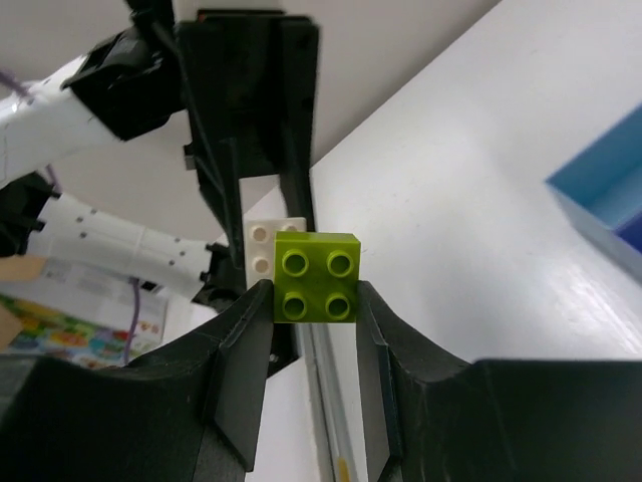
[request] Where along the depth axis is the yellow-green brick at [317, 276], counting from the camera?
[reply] 6 inches
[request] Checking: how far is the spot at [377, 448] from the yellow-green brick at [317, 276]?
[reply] 3 inches
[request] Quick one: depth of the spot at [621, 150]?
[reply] 13 inches
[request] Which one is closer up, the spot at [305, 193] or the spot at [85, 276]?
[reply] the spot at [305, 193]
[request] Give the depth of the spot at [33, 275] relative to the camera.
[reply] 27 inches
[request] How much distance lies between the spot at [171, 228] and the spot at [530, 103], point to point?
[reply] 28 inches
